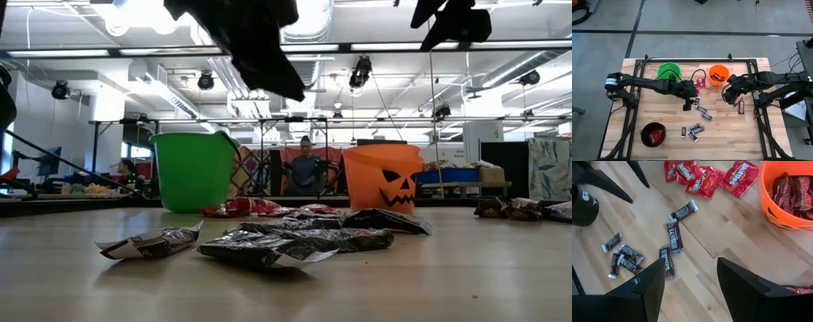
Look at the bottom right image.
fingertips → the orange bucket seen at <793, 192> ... 27.0cm
